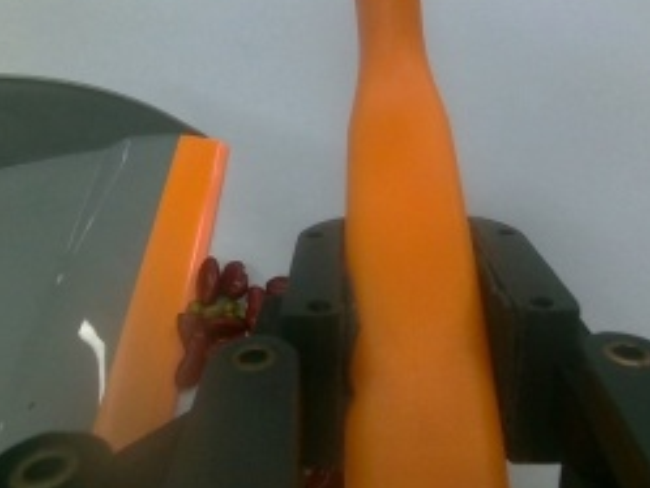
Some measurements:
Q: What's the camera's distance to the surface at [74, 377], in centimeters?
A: About 15.3 centimeters from the camera.
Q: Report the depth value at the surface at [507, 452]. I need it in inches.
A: 3.1 inches.
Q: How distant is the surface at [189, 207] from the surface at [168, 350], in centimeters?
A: That's roughly 5.2 centimeters.
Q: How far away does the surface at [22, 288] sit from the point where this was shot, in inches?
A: 6.8 inches, roughly.
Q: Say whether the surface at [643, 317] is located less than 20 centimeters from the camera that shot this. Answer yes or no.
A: Yes.
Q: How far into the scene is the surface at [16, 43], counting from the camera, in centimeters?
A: It's roughly 24.8 centimeters from the lens.
